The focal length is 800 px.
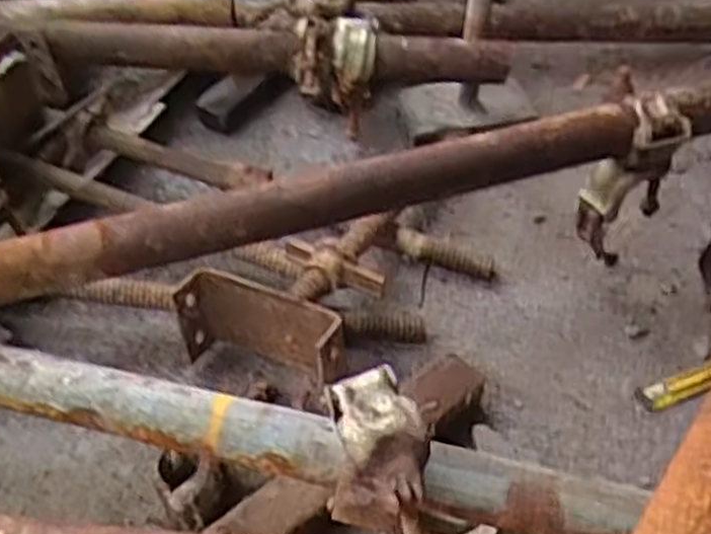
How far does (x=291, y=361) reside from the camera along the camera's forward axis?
0.745m

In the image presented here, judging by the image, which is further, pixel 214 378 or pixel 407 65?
pixel 407 65

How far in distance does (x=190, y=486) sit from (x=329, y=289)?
0.230m

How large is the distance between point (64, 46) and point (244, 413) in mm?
492

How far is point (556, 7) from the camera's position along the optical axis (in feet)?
4.500

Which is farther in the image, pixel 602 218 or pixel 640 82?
pixel 640 82

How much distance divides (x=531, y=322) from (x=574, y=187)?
0.545ft

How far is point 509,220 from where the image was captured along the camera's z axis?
0.908m

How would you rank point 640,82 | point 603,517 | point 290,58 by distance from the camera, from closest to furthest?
1. point 603,517
2. point 290,58
3. point 640,82

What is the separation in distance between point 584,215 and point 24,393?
0.542 meters

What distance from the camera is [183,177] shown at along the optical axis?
93.6 cm

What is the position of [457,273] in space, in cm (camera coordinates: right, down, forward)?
(10.6, 0.6, 84.6)

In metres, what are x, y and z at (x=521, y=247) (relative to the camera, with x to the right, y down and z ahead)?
(0.180, -0.021, 0.884)

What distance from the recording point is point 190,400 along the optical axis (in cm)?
57.5

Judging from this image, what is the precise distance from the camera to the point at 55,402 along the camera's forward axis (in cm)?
58.1

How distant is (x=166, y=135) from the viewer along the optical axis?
1006 millimetres

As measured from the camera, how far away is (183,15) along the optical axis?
3.160ft

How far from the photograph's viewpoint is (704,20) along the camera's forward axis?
109.1 centimetres

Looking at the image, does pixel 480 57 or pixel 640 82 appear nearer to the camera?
pixel 480 57

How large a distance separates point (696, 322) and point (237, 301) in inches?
17.97

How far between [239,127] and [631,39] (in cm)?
54.5

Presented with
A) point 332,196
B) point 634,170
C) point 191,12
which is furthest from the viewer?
point 191,12

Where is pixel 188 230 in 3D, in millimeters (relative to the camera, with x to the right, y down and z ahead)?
(-133, -29, 629)
